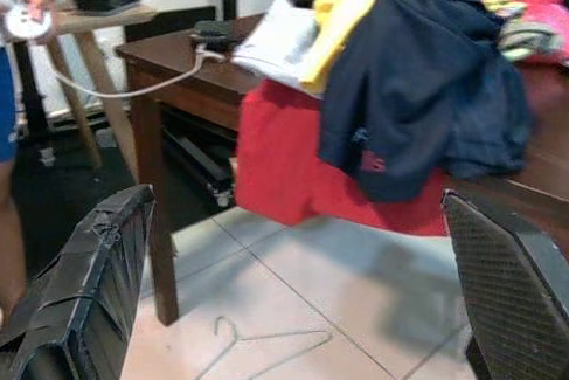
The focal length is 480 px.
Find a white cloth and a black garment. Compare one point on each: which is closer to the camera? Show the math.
White cloth: pixel (277, 47), depth ≈ 52.0 cm
Black garment: pixel (424, 95), depth ≈ 41.5 cm
Compare the depths: 41.5 < 52.0
Closer to the camera: black garment
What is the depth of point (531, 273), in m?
0.075
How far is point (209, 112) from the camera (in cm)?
71.3
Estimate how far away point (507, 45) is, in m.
0.533
